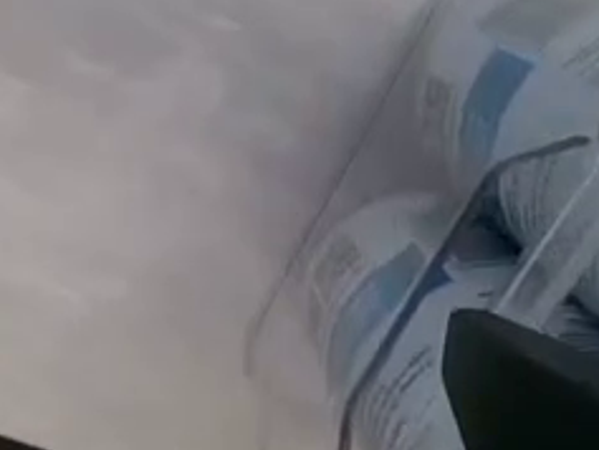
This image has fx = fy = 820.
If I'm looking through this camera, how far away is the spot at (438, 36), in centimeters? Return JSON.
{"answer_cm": 20.2}
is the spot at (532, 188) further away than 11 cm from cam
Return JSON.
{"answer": true}
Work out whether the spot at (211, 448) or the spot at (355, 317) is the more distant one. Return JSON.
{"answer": "spot at (211, 448)"}
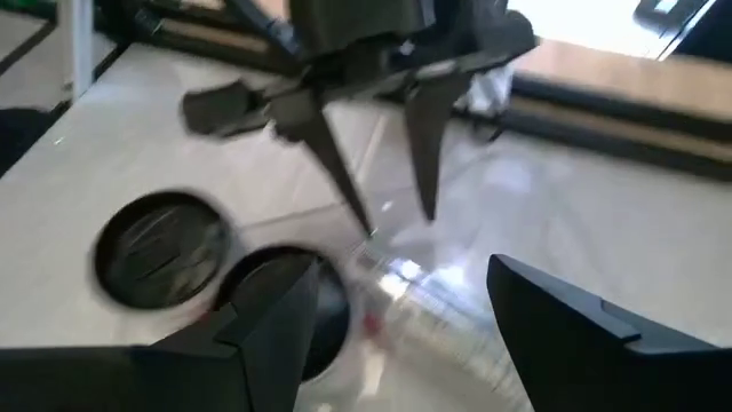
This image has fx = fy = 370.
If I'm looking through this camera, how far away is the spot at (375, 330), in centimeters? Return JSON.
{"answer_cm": 29.4}
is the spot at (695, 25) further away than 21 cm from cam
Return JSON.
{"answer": true}
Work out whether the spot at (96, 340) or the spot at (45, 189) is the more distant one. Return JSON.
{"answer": "spot at (45, 189)"}
